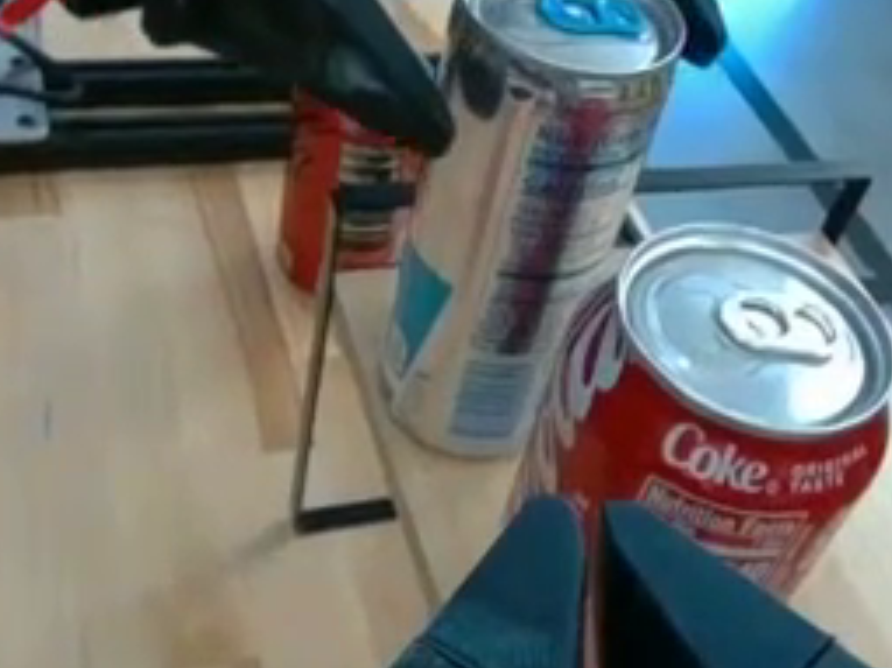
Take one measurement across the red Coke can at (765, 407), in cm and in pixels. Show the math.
Physical size ≈ 5.4 cm
Opposite edges: (617, 348), (884, 455)
Size in pixels = √((884 - 617)² + (455 - 348)²) = 288 px
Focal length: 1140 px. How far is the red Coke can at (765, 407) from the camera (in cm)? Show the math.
Distance from the camera = focal length · physical size / size in pixels = 1140 · 5.4 / 288 = 21.4 cm
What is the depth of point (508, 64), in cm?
24.5
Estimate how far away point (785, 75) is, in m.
2.54
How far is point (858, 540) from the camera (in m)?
0.34
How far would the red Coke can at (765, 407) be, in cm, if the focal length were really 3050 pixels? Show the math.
Distance from the camera = focal length · physical size / size in pixels = 3050 · 5.4 / 288 = 57.2 cm
